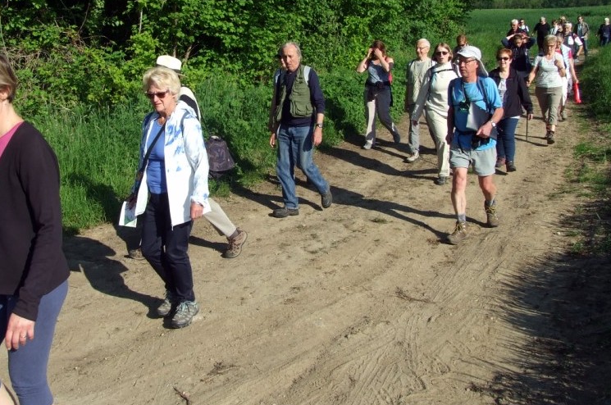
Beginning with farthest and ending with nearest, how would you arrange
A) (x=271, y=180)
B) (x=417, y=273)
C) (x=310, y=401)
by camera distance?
1. (x=271, y=180)
2. (x=417, y=273)
3. (x=310, y=401)

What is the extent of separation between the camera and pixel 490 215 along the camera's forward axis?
7248mm

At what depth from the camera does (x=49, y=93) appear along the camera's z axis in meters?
11.5

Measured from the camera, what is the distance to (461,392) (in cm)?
407

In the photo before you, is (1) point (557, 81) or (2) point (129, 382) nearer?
(2) point (129, 382)

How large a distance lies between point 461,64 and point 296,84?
178 centimetres

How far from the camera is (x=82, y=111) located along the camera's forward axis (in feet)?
33.4

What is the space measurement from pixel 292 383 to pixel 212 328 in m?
1.00

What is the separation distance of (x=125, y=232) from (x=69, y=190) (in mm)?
918

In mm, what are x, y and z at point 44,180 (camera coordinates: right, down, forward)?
(-1130, -94, 2954)

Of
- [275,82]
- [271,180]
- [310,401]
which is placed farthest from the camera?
[271,180]

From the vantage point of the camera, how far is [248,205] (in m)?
8.20

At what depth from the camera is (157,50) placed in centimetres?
1244

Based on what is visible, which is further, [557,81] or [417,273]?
[557,81]

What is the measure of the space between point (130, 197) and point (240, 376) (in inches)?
65.5

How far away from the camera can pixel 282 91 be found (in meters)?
7.48

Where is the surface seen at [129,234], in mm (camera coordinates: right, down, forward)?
(-1823, 328, 7075)

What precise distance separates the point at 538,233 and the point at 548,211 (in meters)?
0.83

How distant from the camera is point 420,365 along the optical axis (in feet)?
14.5

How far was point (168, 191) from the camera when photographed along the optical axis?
4704mm

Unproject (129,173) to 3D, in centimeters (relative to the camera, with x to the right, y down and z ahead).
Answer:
(-211, -35, 821)

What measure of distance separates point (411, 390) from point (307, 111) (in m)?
3.97
